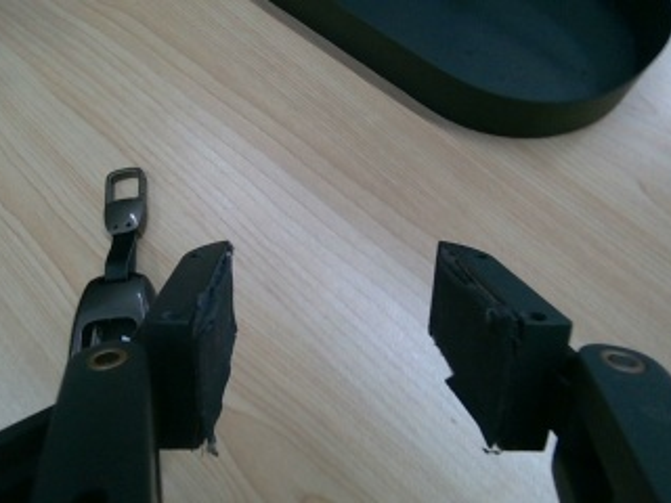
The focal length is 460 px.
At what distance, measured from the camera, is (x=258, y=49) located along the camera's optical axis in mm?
285

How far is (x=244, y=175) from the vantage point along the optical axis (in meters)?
0.247

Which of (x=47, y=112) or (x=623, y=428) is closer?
(x=623, y=428)

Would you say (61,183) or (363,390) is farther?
(61,183)

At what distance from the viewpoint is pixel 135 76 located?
10.76 inches

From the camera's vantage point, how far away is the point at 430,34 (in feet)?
0.965

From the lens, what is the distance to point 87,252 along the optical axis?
0.225m

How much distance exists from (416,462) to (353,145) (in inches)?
6.40

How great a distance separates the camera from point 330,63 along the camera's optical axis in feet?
0.925

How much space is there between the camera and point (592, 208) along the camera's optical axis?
24.7 cm

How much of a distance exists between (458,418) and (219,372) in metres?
0.150

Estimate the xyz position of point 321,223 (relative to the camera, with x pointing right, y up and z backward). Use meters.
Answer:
(-0.007, 0.015, -0.237)

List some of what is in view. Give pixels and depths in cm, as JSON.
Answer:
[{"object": "fob", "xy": [116, 275], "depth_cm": 20.4}]

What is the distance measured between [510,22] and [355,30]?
106 mm

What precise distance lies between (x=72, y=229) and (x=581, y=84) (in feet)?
0.985

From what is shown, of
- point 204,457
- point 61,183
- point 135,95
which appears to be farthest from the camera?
point 135,95

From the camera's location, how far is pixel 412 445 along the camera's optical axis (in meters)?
0.196

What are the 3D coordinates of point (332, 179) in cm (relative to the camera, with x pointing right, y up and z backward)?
(-0.2, 3.9, -24.8)
